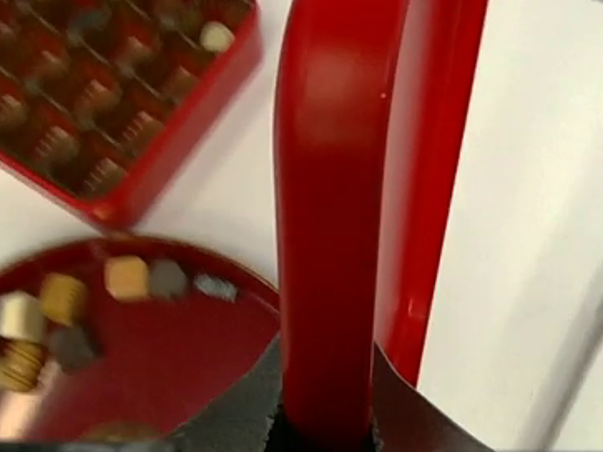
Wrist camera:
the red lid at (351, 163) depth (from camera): 6.8 centimetres
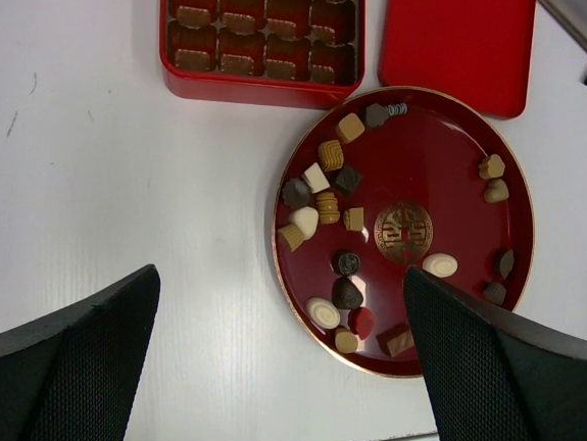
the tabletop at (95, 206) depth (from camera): 36.6 centimetres
